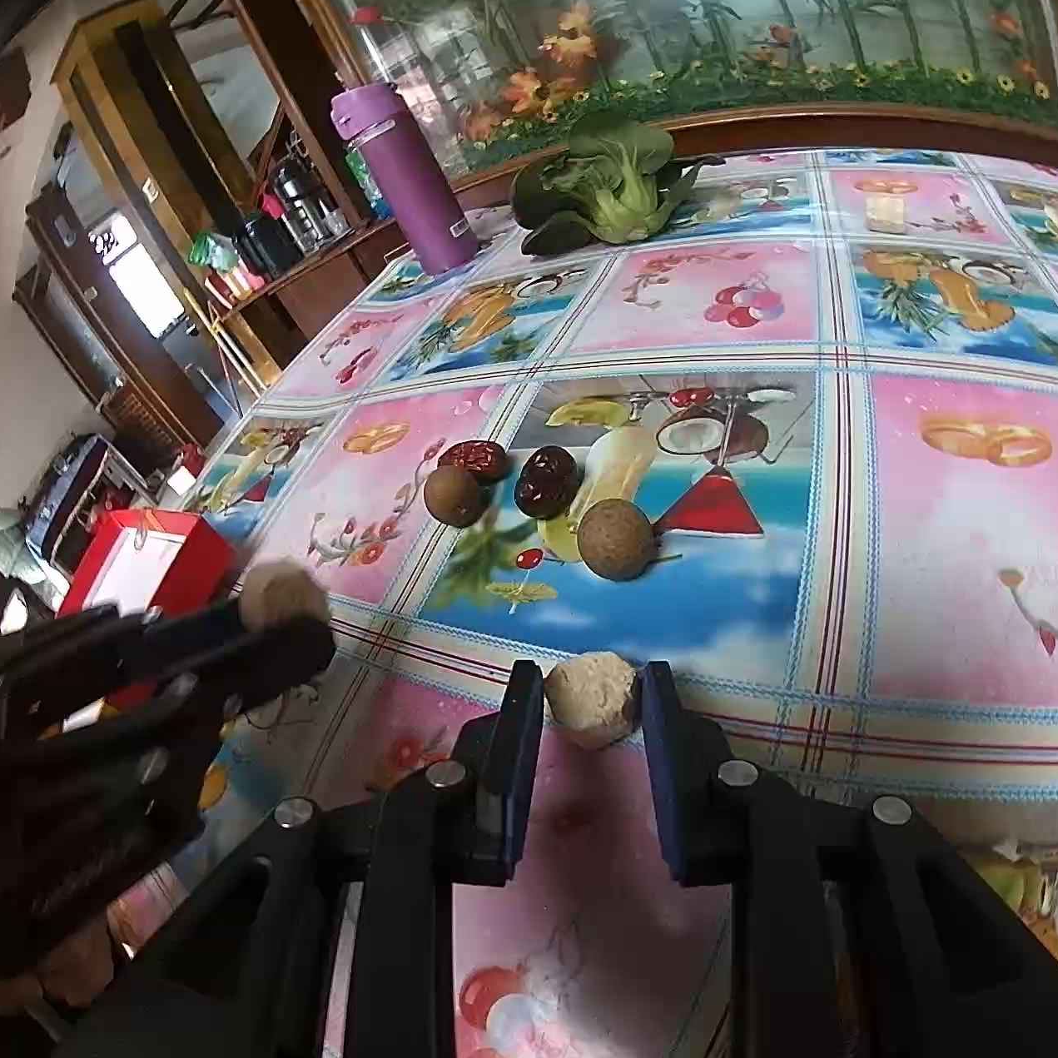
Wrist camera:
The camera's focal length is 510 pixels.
If you cut the photo vertically between the purple bottle located at (409, 166) and the leafy green vegetable located at (618, 185), would the leafy green vegetable located at (618, 185) be on the right-hand piece?
yes
Sliding the purple bottle located at (409, 166) straight sideways in the image until it meets the brown round fruit located at (618, 545), which direction would it travel: left or right?
right
Which statement about distance from the camera is false: the leafy green vegetable located at (618, 185) is nearer or the brown round fruit located at (618, 545) is nearer?
the leafy green vegetable is nearer
